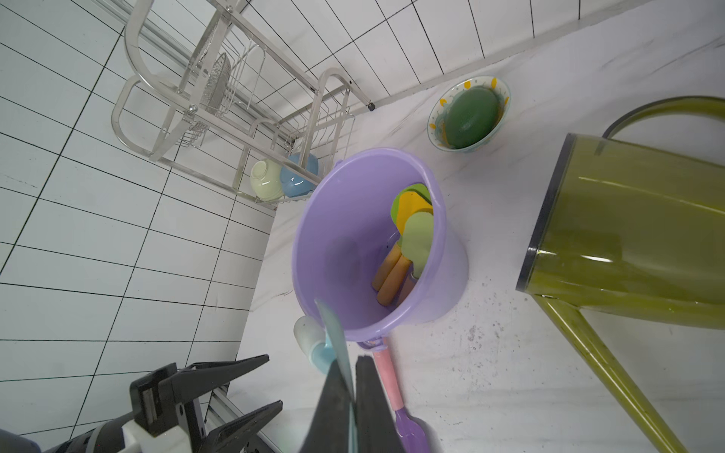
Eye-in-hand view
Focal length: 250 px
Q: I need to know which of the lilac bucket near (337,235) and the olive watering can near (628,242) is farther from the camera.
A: The lilac bucket is the more distant one.
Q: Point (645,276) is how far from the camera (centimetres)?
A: Somewhere near 20.5 cm.
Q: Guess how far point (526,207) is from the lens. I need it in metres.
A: Somewhere near 0.350 m.
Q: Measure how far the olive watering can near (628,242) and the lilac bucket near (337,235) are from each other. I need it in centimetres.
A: Estimated: 31.1 cm.
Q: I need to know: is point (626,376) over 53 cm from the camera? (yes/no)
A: No.
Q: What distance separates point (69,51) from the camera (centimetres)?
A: About 47.5 cm.
